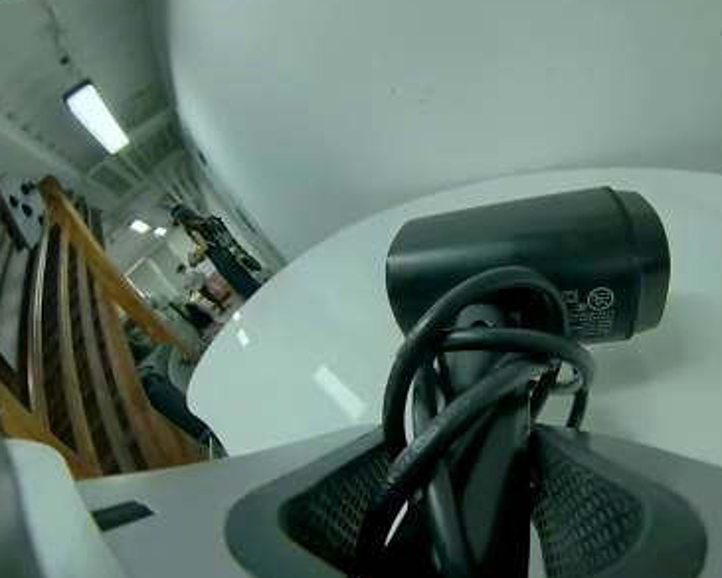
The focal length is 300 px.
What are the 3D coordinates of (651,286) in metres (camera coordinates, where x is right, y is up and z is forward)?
(0.113, 0.001, 0.081)

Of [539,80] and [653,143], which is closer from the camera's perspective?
[653,143]

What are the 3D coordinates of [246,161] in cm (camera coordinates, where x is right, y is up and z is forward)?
(-71.3, 73.8, 177.4)

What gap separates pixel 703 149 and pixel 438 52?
39.7 cm

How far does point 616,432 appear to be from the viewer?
97 millimetres

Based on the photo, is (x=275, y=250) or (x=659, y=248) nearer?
(x=659, y=248)

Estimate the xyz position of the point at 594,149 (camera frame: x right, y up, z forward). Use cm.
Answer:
(28.8, 18.8, 28.3)

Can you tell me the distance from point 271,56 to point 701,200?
1.04m

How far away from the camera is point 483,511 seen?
0.241ft

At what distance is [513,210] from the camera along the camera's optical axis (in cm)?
11.2

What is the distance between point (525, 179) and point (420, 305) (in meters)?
0.36

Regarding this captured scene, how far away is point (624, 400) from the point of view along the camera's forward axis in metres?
0.10

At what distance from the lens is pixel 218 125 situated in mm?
1815

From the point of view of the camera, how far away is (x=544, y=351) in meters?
0.08

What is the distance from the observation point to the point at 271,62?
2.638 feet

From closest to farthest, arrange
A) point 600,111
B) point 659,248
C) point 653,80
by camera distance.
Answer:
point 659,248 < point 653,80 < point 600,111

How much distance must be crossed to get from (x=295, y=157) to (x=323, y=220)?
1.005ft

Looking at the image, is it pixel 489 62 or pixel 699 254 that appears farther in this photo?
pixel 489 62

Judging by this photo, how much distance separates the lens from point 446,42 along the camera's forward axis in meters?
0.36

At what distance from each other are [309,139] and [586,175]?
0.86m

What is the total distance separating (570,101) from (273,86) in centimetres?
92.2

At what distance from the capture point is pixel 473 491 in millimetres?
77

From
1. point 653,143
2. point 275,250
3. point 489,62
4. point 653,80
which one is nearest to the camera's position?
point 653,80
